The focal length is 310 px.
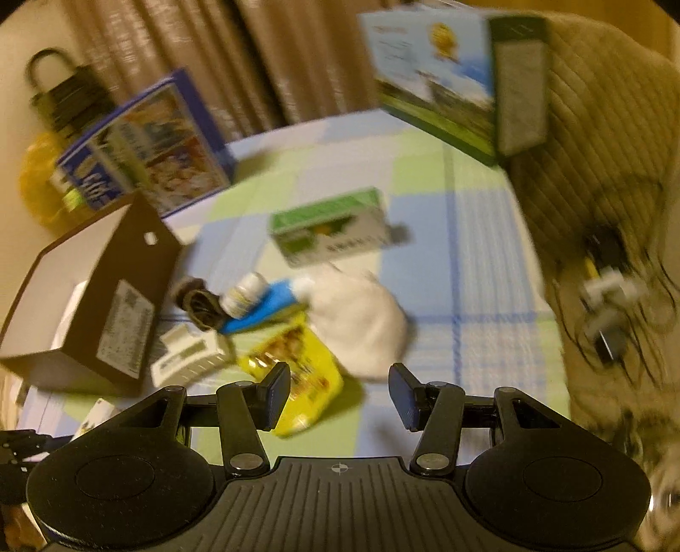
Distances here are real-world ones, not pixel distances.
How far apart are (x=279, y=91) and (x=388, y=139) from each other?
46.42 inches

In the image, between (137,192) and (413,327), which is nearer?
(413,327)

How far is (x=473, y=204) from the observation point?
1.082 ft

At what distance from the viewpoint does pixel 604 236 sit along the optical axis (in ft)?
1.698

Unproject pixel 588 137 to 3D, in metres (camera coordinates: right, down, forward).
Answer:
(0.459, -0.287, 0.398)

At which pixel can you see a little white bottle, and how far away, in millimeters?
(246, 292), 297 millimeters

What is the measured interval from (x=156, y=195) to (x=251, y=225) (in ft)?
0.740

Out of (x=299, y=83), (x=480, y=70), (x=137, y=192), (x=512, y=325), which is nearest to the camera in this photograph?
(x=512, y=325)

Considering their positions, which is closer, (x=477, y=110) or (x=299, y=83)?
(x=477, y=110)

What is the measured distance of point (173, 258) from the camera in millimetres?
414

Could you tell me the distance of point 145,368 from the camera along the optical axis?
322 mm

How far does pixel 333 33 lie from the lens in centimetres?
103.5

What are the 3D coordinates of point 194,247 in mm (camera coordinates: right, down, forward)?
(-215, -68, 431)

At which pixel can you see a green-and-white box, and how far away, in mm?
[332, 224], 302 mm

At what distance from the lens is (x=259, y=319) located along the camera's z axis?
30.4 centimetres

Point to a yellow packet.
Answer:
[297,382]

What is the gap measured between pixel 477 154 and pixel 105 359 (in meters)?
0.507

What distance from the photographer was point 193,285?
12.06 inches

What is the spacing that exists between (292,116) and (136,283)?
1382 millimetres

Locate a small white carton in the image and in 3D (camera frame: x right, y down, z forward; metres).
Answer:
[191,361], at (-0.144, 0.067, 0.281)

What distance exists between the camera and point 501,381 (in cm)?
21.7
